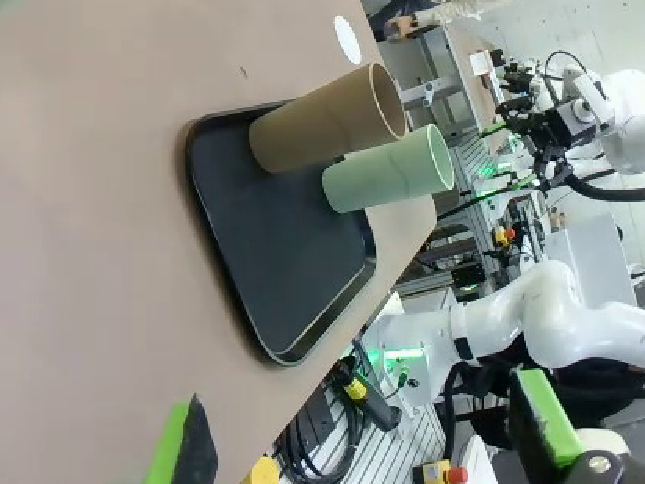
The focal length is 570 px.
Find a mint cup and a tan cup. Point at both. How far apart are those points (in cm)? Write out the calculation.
Mint cup: at (410, 168), depth ~ 68.3 cm
Tan cup: at (351, 115), depth ~ 55.2 cm
Offset across the image ~ 8.4 cm
Depth offset = 68.3 - 55.2 = 13.1 cm
Distance = sqrt(offset across the image**2 + depth offset**2) = sqrt(8.4**2 + 13.1**2) = 15.6 cm
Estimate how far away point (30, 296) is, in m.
0.315
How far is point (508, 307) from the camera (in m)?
1.019
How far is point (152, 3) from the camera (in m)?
0.519
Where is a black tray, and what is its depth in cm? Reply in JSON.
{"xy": [296, 259], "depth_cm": 63.9}
